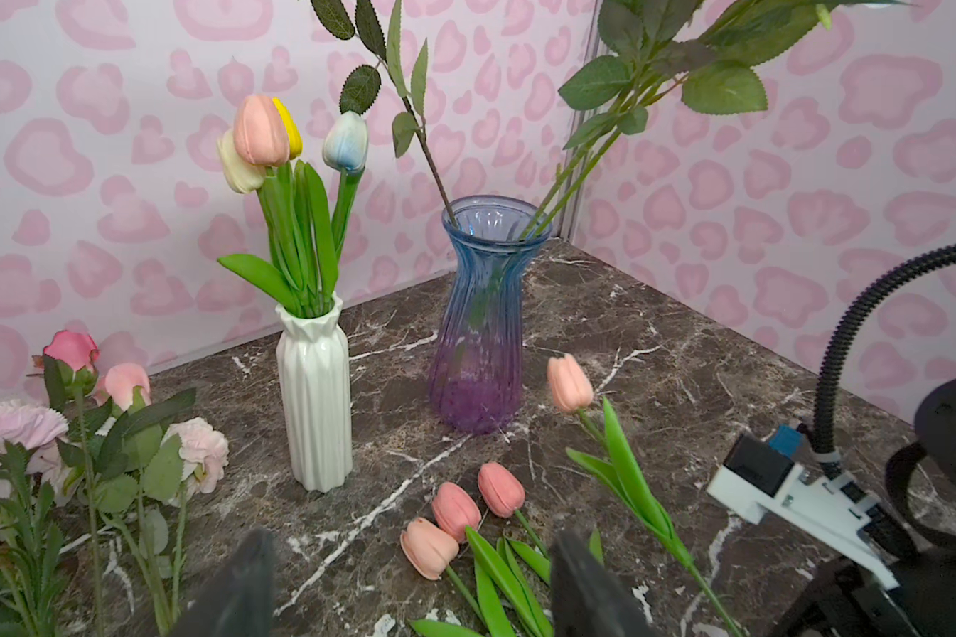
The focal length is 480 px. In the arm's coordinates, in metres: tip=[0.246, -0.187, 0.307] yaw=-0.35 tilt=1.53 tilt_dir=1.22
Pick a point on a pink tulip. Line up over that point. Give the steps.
Pink tulip: at (428, 548)
Where the gripper would land: below the picture
Offset right in the picture: about 0.023 m
Offset up in the picture: about 0.176 m
Picture right, in the arm's axes = (cos(yaw), sin(yaw)) = (cos(-0.35), sin(-0.35)) = (0.939, -0.343)
Picture up, in the arm's axes = (-sin(yaw), cos(yaw)) = (0.343, 0.939)
Move = offset right * picture right + offset up * picture up = 0.023 * (0.939, -0.343) + 0.176 * (0.343, 0.939) = (0.082, 0.157) m
New position = tip + move = (0.246, -0.187) + (0.082, 0.157) = (0.328, -0.030) m
Distance to move = sqrt(0.082^2 + 0.157^2) = 0.177 m
Lined up before moving (within 0.02 m)? 0.177 >= 0.02, so no
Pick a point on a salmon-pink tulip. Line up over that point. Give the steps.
Salmon-pink tulip: at (505, 495)
Where the gripper would land: below the picture
Offset right in the picture: about 0.092 m
Offset up in the picture: about 0.225 m
Picture right, in the arm's axes = (cos(yaw), sin(yaw)) = (cos(-0.35), sin(-0.35)) = (0.939, -0.343)
Picture up, in the arm's axes = (-sin(yaw), cos(yaw)) = (0.343, 0.939)
Move = offset right * picture right + offset up * picture up = 0.092 * (0.939, -0.343) + 0.225 * (0.343, 0.939) = (0.164, 0.180) m
New position = tip + move = (0.246, -0.187) + (0.164, 0.180) = (0.410, -0.007) m
Distance to move = sqrt(0.164^2 + 0.180^2) = 0.244 m
Lined up before moving (within 0.02 m)? 0.244 >= 0.02, so no
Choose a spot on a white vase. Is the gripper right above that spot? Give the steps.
White vase: at (310, 352)
Where the gripper would land: below the picture
Offset right in the picture: about -0.075 m
Offset up in the picture: about 0.247 m
Picture right, in the arm's axes = (cos(yaw), sin(yaw)) = (cos(-0.35), sin(-0.35)) = (0.939, -0.343)
Picture up, in the arm's axes = (-sin(yaw), cos(yaw)) = (0.343, 0.939)
Move = offset right * picture right + offset up * picture up = -0.075 * (0.939, -0.343) + 0.247 * (0.343, 0.939) = (0.014, 0.258) m
New position = tip + move = (0.246, -0.187) + (0.014, 0.258) = (0.260, 0.071) m
Distance to move = sqrt(0.014^2 + 0.258^2) = 0.258 m
Lined up (within 0.02 m)? 0.258 >= 0.02, so no
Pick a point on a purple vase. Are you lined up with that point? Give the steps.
Purple vase: at (476, 367)
Where the gripper would land: below the picture
Offset right in the picture: about 0.073 m
Offset up in the picture: about 0.319 m
Picture right, in the arm's axes = (cos(yaw), sin(yaw)) = (cos(-0.35), sin(-0.35)) = (0.939, -0.343)
Picture up, in the arm's axes = (-sin(yaw), cos(yaw)) = (0.343, 0.939)
Move = offset right * picture right + offset up * picture up = 0.073 * (0.939, -0.343) + 0.319 * (0.343, 0.939) = (0.178, 0.275) m
New position = tip + move = (0.246, -0.187) + (0.178, 0.275) = (0.424, 0.088) m
Distance to move = sqrt(0.178^2 + 0.275^2) = 0.328 m
Lined up (within 0.02 m)? 0.328 >= 0.02, so no
